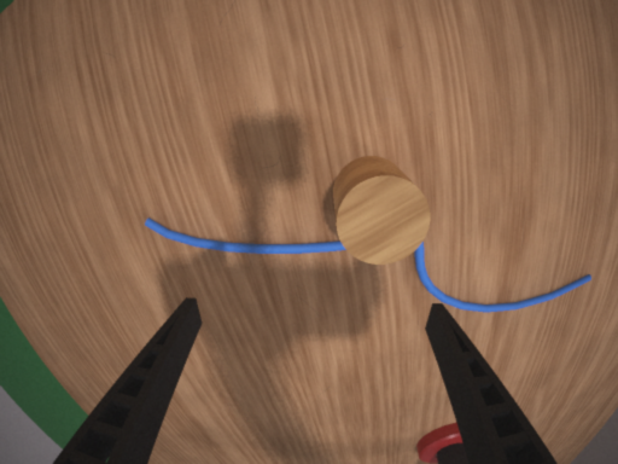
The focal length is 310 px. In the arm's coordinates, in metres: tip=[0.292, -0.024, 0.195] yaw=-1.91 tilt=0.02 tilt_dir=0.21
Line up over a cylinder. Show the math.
Cylinder: at (379, 210)
Going straight down, the gripper lands at: (317, 216)
Offset right in the picture ≈ 0.031 m
Offset up in the picture ≈ 0.025 m
Picture right, in the arm's axes = (cos(yaw), sin(yaw)) = (cos(-1.91), sin(-1.91)) = (-0.333, -0.943)
Picture up, in the arm's axes = (-sin(yaw), cos(yaw)) = (0.943, -0.333)
Move = offset right * picture right + offset up * picture up = 0.031 * (-0.333, -0.943) + 0.025 * (0.943, -0.333) = (0.013, -0.038) m
New position = tip + move = (0.292, -0.024) + (0.013, -0.038) = (0.305, -0.062) m
Length of the move = sqrt(0.013^2 + (-0.038)^2) = 0.040 m
Lined up to begin with (within 0.02 m)? 0.040 >= 0.02, so no
